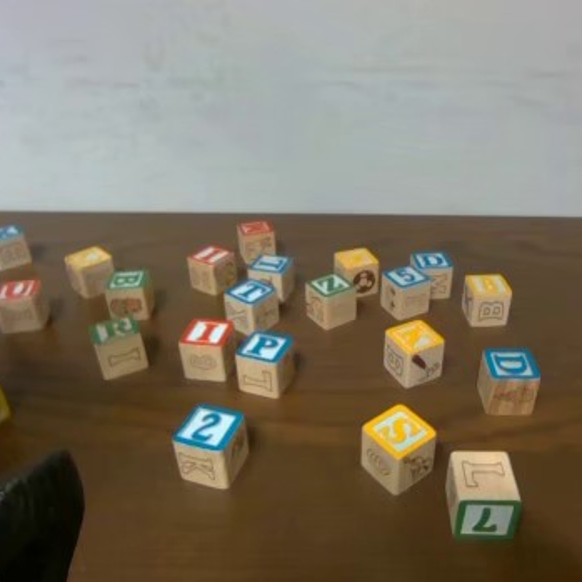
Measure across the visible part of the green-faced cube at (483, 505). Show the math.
Actual size ≈ 4.1 cm
Edge pixels: (483, 451), (483, 537)
Apparent size = 537 − 451 = 86 px
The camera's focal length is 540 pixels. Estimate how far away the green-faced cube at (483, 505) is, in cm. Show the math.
Distance = focal length × actual size / apparent size = 540 × 4.1 / 86 = 25.7 cm
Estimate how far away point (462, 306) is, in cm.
43.5
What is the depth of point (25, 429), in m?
0.332
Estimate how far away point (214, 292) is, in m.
0.463
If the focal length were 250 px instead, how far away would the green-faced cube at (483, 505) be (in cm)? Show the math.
Distance = focal length × actual size / apparent size = 250 × 4.1 / 86 = 11.9 cm
